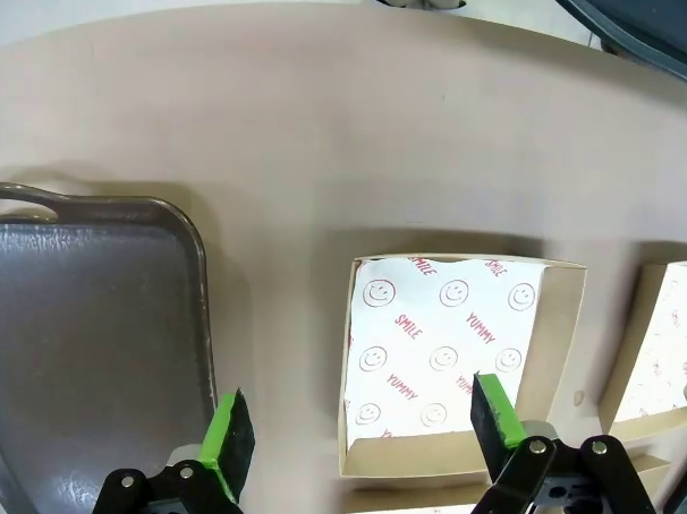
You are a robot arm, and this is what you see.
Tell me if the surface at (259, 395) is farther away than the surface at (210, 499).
yes
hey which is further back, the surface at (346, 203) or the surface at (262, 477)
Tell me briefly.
The surface at (262, 477).
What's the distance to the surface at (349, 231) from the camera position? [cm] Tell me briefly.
About 22 cm from the camera.
